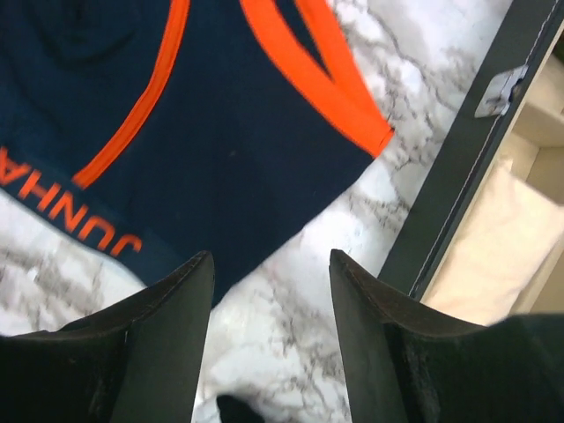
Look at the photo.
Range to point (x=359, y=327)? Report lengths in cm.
Looks like 8.9cm.

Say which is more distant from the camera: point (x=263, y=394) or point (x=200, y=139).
Point (x=263, y=394) is further away.

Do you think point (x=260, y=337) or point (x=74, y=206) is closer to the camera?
Point (x=74, y=206), by the look of it.

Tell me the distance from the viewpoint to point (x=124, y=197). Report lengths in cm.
The depth is 20.9cm.

